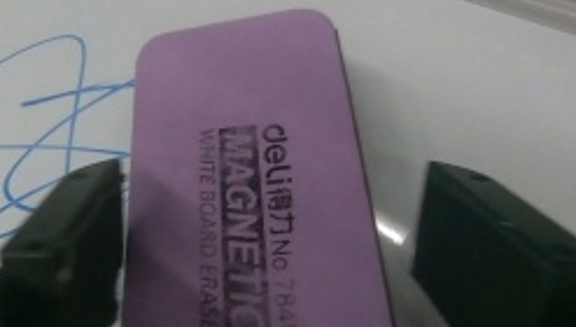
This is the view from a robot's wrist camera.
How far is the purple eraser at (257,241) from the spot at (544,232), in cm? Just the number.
4.1
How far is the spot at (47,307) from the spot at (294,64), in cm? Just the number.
6.3
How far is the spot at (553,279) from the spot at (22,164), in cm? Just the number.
14.0
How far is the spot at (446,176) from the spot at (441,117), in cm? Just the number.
5.7
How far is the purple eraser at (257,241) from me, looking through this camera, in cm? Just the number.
8.5
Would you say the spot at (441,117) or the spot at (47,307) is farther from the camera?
spot at (441,117)
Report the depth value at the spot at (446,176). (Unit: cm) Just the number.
8.8
